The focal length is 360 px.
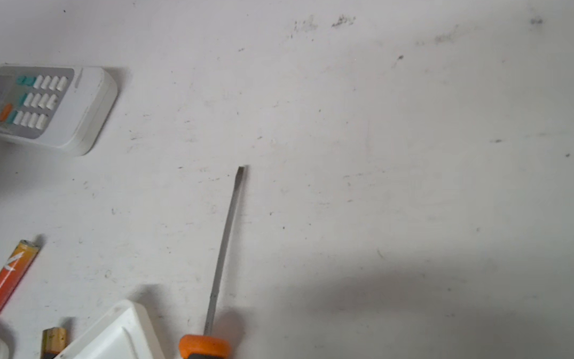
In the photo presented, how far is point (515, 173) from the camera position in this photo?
0.130 meters

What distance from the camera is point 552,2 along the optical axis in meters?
0.153

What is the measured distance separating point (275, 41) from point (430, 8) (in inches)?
3.12

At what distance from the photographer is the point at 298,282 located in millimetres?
142

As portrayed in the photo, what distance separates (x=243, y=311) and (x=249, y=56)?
0.131m

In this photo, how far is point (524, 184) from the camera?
0.127 m

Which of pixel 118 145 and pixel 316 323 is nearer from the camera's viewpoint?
pixel 316 323

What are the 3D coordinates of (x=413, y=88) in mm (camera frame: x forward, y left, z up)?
(160, -55, 36)

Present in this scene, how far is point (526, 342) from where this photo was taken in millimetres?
107

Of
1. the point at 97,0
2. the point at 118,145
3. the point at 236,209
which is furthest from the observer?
the point at 97,0

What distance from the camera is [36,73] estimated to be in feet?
0.858

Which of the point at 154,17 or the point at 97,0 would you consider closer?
the point at 154,17

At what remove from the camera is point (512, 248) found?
0.120m

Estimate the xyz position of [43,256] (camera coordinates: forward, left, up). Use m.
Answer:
(0.204, 0.140, -0.042)

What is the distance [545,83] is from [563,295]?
75 millimetres

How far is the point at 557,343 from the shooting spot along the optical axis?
104 millimetres

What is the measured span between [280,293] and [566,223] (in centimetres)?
10.2

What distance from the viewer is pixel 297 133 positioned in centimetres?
17.3

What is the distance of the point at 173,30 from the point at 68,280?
158 mm

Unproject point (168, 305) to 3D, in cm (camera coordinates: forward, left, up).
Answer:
(15.9, 5.4, -5.4)

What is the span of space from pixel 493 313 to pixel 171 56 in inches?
8.51

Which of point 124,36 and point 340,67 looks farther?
point 124,36

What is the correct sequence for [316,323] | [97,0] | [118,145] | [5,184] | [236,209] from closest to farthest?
1. [316,323]
2. [236,209]
3. [118,145]
4. [5,184]
5. [97,0]
